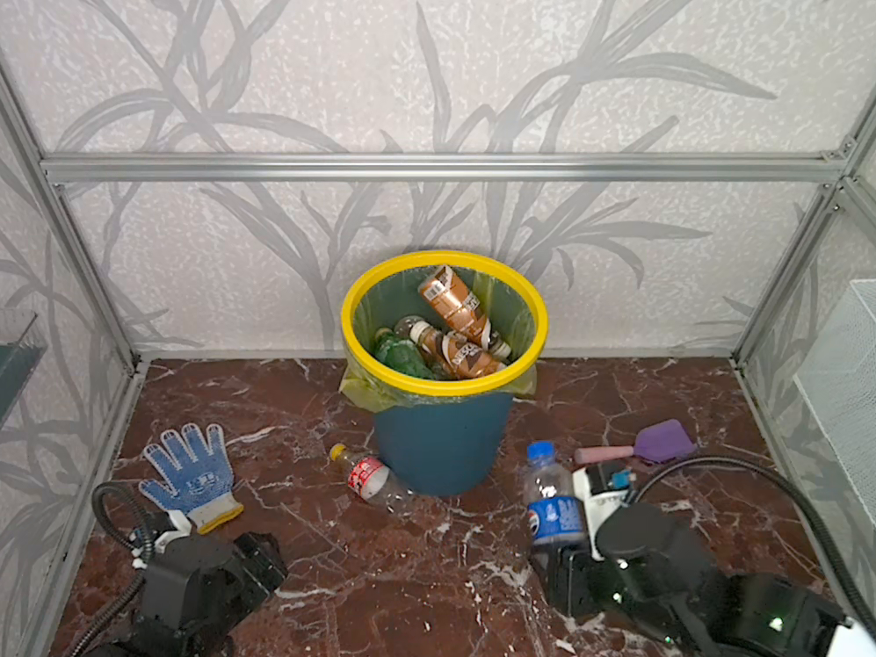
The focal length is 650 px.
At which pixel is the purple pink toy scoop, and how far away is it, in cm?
(662, 441), 110.6 cm
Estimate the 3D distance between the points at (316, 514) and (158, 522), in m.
0.371
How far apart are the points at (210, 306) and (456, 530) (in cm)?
61.6
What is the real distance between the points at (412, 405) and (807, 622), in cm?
46.1
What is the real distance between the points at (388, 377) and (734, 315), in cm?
78.2
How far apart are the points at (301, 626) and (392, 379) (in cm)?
37.8
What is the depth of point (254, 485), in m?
1.056
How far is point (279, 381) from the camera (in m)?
1.215
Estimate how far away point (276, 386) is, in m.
1.208
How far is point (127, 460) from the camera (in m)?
1.093
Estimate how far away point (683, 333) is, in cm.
126.5
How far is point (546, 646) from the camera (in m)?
0.882
